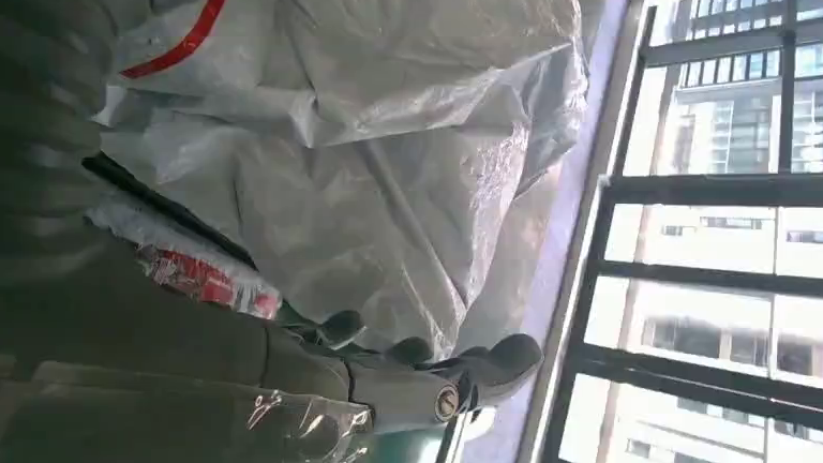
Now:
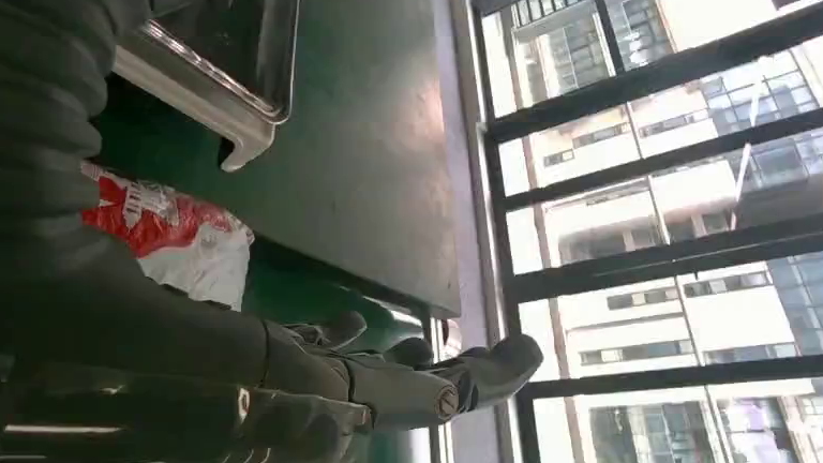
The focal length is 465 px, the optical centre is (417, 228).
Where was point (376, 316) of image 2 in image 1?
hidden
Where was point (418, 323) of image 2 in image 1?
hidden
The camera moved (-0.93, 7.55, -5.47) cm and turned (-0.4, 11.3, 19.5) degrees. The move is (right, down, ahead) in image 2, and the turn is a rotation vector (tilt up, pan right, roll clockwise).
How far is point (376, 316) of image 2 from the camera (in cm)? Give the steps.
Same point in image 1: hidden, so can't triangulate
Estimated depth: about 51.3 cm
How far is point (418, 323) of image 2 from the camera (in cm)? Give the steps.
Same point in image 1: hidden, so can't triangulate
Estimated depth: about 60.1 cm
